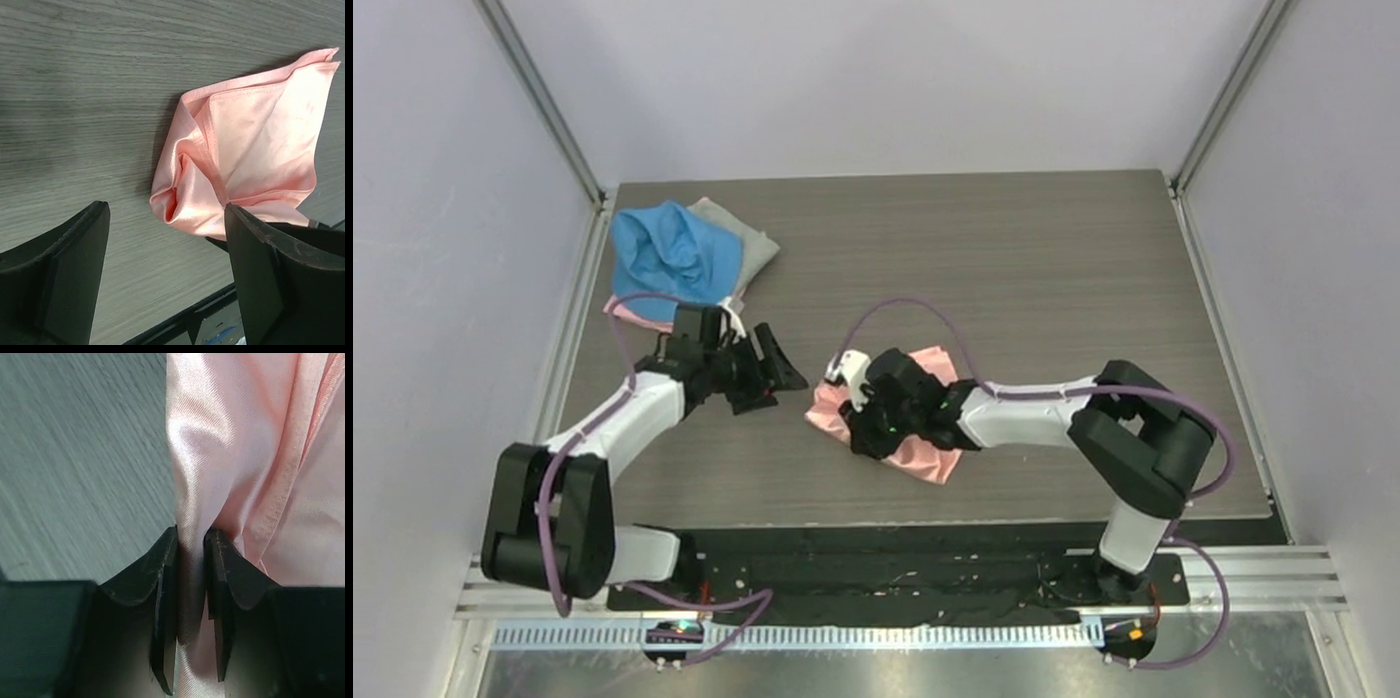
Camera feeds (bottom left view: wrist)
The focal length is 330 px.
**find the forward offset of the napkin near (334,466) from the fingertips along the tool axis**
Moving straight along its axis, the tool tip reaches the level of the napkin near (334,466) after 0.020 metres.

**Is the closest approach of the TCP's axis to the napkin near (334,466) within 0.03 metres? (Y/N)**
N

